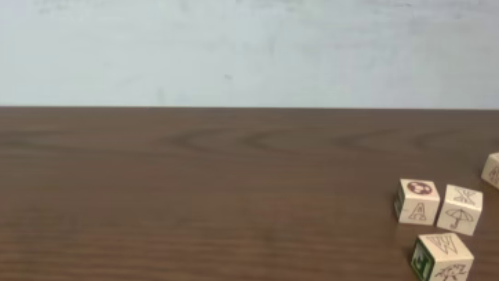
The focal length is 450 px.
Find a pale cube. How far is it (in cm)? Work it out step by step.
Pixel: (418, 200)
Edge pixels: (394, 200), (438, 204)
Size in the image = √((438 - 394)² + (204 - 200)²) = 44 px
Real size ≈ 3.6 cm
Depth = focal length · real size / size in the image = 450 · 3.6 / 44 = 36.8 cm
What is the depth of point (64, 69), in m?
0.568
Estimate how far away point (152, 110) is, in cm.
58.8
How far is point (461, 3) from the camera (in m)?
0.544
